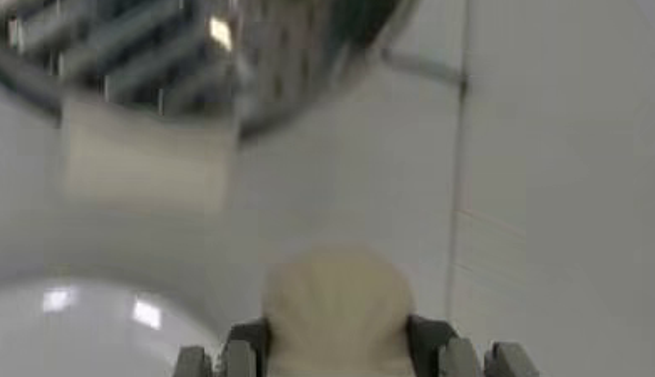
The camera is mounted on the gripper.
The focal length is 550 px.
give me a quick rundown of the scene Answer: Blurry wrist view of a light grey surface, with dark gripper fingers around a rounded beige item at the bottom. A shiny metal pot or steamer with a pale side handle is at the upper left, and part of a glossy white dish shows at the lower left. A thin dark seam runs down the right side of the surface.
How far away from the viewer does the surface at (210, 27) sit? Answer: 34.0 cm
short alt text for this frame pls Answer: Gripper holding a pale bun-like item near metal cookware
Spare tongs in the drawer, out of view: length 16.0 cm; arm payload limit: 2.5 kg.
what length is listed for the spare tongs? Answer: 16.0 cm
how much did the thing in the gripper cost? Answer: Can't tell from a photo
Between the white side handle located at (148, 156) and the surface at (325, 47), how far is it? Answer: 14.6 cm
Need depth of the white side handle located at (148, 156) from the camera. Answer: 27.2 cm
Next: the surface at (431, 205) or the surface at (71, 173), which is closer to the camera? Answer: The surface at (71, 173)
